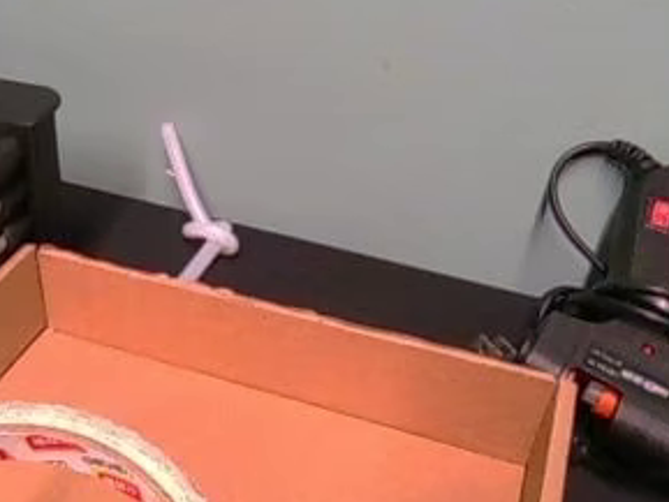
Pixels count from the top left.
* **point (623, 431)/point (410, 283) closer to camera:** Point (623, 431).
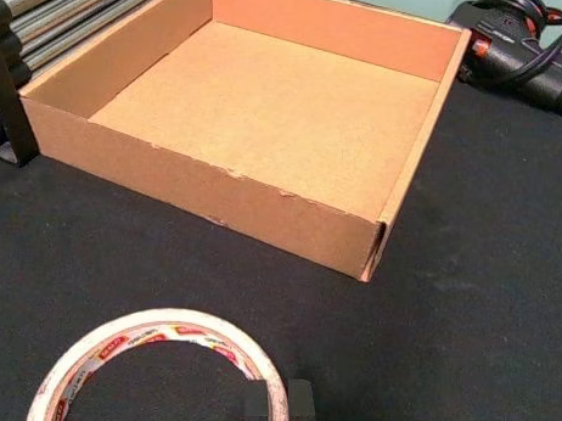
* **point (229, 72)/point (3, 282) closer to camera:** Point (3, 282).
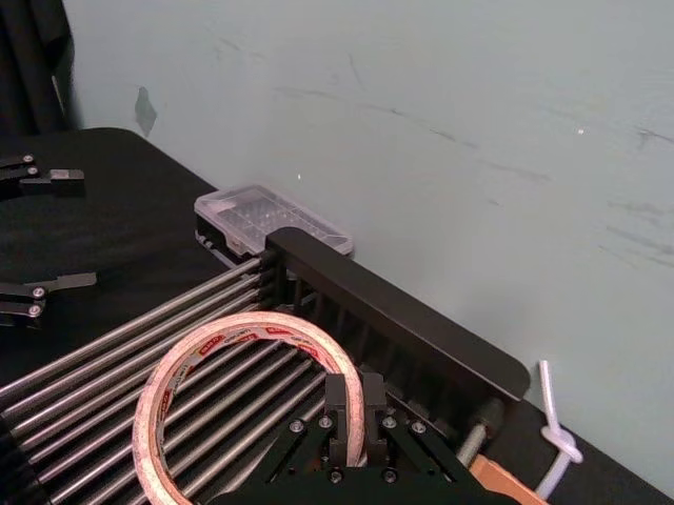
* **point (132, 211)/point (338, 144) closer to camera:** Point (338, 144).
